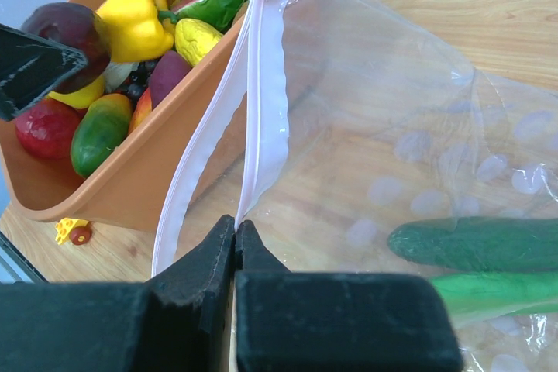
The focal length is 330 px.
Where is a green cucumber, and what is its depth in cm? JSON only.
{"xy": [469, 243], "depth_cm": 28.4}
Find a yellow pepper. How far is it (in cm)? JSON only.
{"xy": [140, 39], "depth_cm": 35.0}
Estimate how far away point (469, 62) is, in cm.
34.3
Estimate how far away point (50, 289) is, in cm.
3.3
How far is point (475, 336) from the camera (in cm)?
27.2
